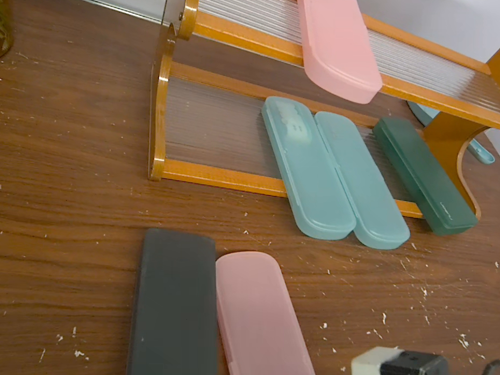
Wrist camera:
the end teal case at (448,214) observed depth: 19 in.
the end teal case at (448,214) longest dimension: 8 in.
